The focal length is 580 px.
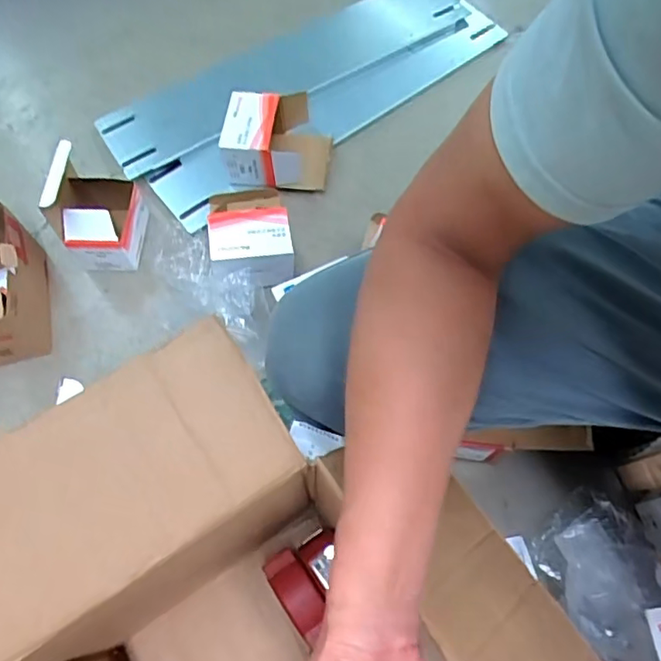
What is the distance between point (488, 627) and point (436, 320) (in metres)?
0.238

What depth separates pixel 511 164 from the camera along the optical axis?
27.7 cm

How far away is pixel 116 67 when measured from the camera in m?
1.077

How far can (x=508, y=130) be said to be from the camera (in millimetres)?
277

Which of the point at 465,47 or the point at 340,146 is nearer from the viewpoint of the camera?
the point at 340,146

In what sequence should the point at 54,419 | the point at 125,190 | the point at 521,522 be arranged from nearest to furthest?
1. the point at 54,419
2. the point at 521,522
3. the point at 125,190

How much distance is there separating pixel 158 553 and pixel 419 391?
232mm

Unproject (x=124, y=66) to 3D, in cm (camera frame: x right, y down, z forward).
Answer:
(-38.5, -49.2, 107.4)

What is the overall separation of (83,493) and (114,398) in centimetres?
6.9

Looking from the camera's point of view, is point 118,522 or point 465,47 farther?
point 465,47

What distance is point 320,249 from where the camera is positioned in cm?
86.0

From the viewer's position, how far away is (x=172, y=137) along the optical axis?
3.105ft

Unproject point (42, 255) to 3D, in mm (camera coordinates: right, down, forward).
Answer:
(-415, -109, 828)

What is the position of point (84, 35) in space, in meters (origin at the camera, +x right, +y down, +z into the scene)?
(-0.433, -0.519, 1.014)

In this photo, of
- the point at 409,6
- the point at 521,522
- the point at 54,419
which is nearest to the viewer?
the point at 54,419

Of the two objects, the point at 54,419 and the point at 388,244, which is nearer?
the point at 388,244

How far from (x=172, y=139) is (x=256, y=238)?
1.030ft

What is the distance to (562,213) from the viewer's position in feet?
0.923

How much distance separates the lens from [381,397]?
1.101 feet

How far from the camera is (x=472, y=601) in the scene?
0.423 m

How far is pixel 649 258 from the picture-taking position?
41.4 centimetres

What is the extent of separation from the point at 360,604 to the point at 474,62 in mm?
1000

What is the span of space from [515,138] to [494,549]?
1.158ft
